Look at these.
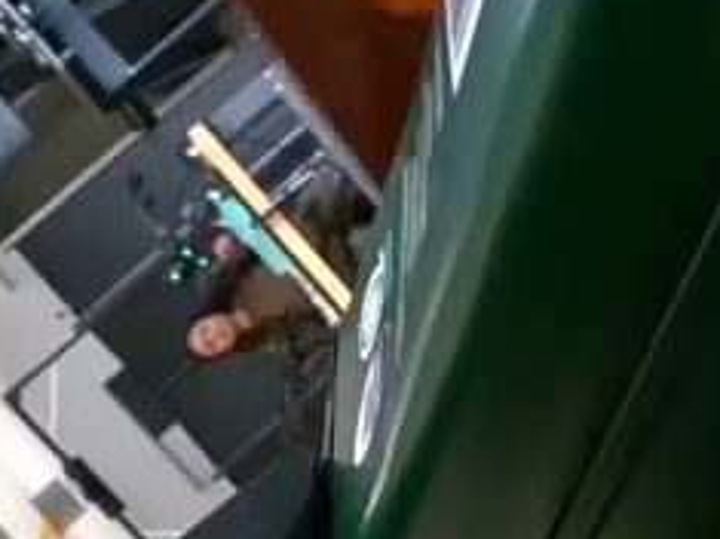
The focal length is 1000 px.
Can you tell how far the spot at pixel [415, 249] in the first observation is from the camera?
Around 8.0 centimeters.

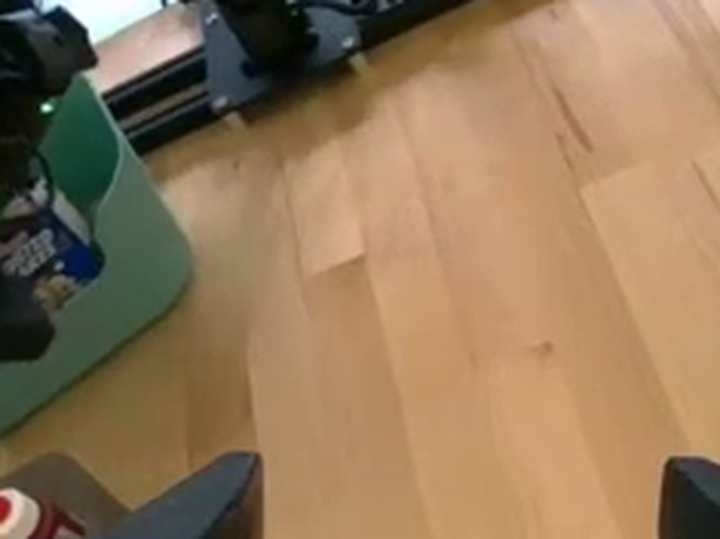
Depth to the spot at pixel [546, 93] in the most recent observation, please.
67.4 centimeters.

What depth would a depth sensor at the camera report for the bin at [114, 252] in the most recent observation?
63.9 centimeters from the camera.

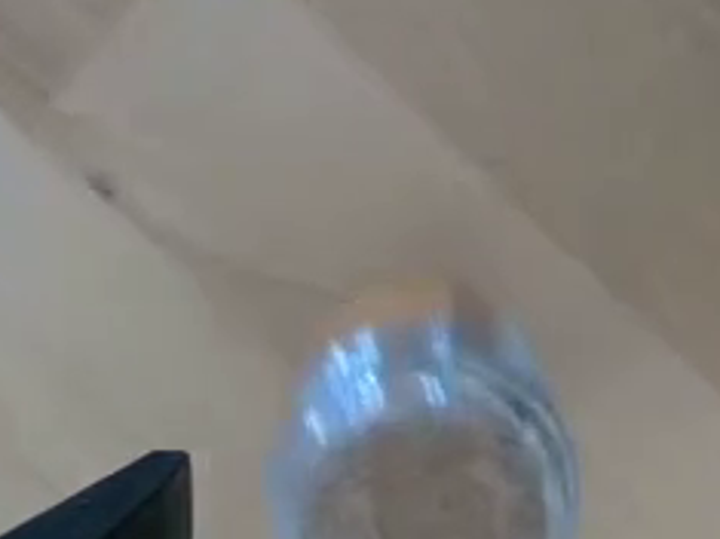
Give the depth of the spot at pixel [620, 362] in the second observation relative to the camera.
Roughly 53.8 centimeters.

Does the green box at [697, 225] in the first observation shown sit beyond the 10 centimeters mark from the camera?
no

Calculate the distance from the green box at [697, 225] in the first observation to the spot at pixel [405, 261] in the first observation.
Just about 2.9 centimeters.

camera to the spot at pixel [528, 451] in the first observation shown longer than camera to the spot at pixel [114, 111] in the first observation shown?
no

